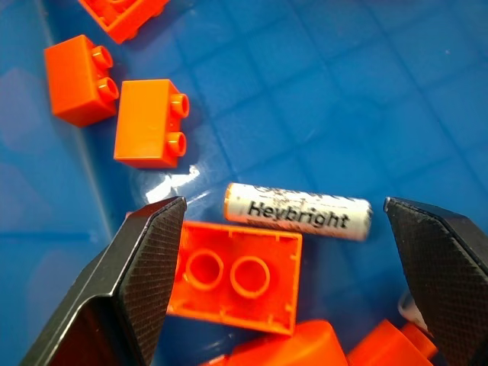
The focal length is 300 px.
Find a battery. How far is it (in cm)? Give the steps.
Position in the image: (296, 210)
Opposite edges: (224, 200), (370, 221)
Size in the image = √((370 − 224)² + (221 − 200)²) = 148 px
Real size ≈ 5.2 cm
Depth = focal length × real size ÷ size in the image = 300 × 5.2 ÷ 148 = 10.5 cm
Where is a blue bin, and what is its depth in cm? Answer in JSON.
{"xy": [428, 98], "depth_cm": 12.1}
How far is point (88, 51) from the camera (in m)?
0.126
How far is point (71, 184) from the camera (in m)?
0.123
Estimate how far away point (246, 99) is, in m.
0.133
